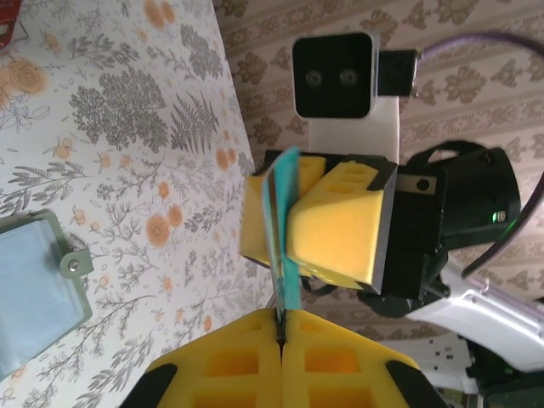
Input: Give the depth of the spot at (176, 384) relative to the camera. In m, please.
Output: Roughly 0.056 m.
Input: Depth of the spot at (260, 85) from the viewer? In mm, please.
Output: Looks like 730 mm.
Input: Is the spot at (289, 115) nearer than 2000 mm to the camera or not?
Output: Yes
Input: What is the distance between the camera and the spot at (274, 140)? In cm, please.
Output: 75.6 cm or so.
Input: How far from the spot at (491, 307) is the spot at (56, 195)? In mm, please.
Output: Best guess: 415 mm.
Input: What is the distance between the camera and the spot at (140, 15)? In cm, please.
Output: Estimated at 43.5 cm.
